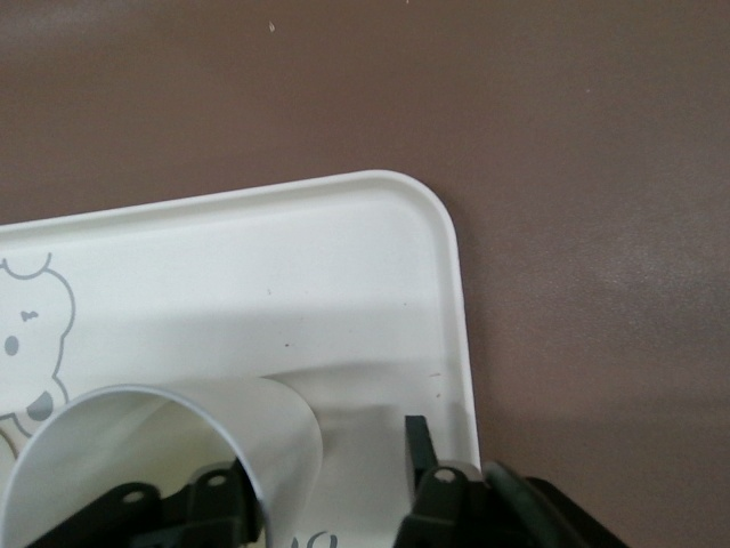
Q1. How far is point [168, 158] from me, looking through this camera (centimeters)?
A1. Estimated at 21 centimeters.

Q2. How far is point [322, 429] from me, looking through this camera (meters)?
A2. The camera is 0.19 meters from point [322, 429].

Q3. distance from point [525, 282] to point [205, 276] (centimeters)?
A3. I'd say 14 centimeters.

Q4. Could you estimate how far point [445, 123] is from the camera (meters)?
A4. I'd estimate 0.19 meters.

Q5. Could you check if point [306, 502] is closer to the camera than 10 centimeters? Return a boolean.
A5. false

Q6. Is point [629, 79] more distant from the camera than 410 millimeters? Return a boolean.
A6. false

